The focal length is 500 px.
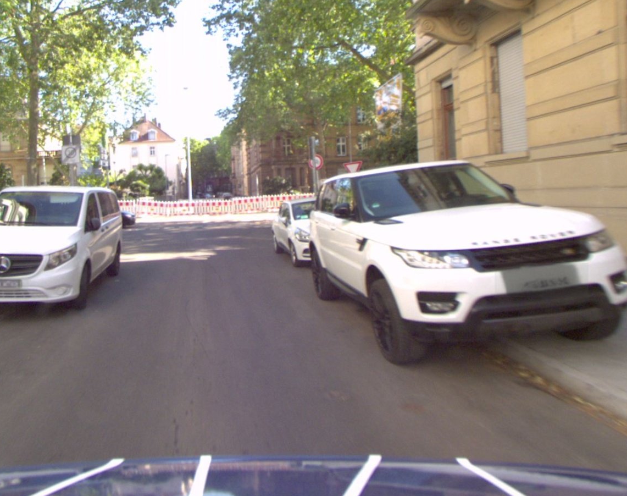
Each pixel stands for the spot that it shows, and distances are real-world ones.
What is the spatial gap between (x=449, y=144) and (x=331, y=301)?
278 inches

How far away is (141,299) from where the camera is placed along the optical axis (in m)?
8.22

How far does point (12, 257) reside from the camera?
19.8 ft

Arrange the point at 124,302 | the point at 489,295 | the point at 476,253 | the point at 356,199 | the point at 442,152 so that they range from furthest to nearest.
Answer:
1. the point at 442,152
2. the point at 124,302
3. the point at 356,199
4. the point at 476,253
5. the point at 489,295

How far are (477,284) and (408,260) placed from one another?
0.55 meters

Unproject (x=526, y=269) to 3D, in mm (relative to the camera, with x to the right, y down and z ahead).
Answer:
(1529, 144, 4284)

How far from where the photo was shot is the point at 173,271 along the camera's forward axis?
36.8ft

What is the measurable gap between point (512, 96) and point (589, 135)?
225cm

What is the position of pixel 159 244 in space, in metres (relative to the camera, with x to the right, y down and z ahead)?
(-5.55, -0.07, 16.92)

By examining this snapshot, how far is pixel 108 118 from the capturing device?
39.3 m

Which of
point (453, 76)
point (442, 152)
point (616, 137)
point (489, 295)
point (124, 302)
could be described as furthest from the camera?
point (442, 152)

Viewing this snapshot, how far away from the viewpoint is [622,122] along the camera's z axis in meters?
7.09

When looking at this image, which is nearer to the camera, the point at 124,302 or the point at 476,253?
the point at 476,253

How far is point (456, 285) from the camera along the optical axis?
4319 millimetres

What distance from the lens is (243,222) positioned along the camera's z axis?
2755 cm

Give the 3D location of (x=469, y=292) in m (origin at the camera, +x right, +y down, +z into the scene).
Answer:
(1.12, 0.33, 4.26)

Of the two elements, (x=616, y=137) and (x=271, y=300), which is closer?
(x=616, y=137)

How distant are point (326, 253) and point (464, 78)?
6101 mm

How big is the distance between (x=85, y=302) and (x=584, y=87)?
8.14 m

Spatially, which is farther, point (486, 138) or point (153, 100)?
point (153, 100)

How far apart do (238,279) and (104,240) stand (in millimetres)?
3066

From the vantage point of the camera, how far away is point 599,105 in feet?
24.3

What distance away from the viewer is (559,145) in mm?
8186
